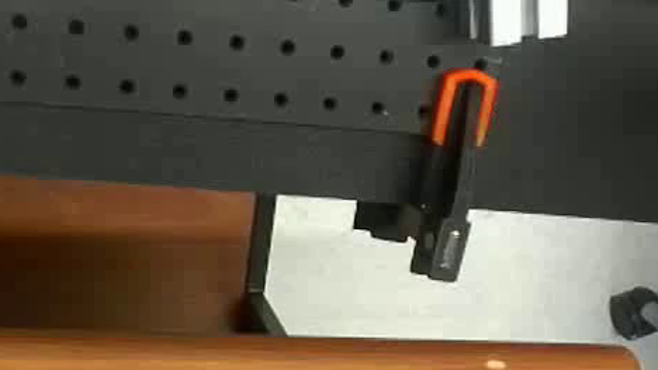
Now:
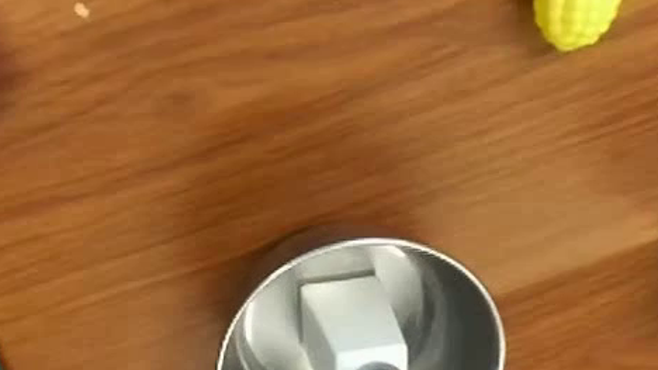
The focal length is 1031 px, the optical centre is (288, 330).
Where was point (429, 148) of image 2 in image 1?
out of view
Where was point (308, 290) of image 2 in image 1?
out of view
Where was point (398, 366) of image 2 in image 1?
out of view
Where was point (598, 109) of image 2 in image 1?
out of view
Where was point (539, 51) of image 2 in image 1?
out of view
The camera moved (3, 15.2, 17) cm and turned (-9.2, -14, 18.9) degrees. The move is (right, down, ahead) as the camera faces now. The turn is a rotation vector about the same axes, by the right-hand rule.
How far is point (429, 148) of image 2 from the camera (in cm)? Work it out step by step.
Same point in image 1: out of view, so can't triangulate
Depth ≈ 43.2 cm
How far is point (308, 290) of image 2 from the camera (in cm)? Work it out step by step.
Same point in image 1: out of view, so can't triangulate
Depth ≈ 45.1 cm
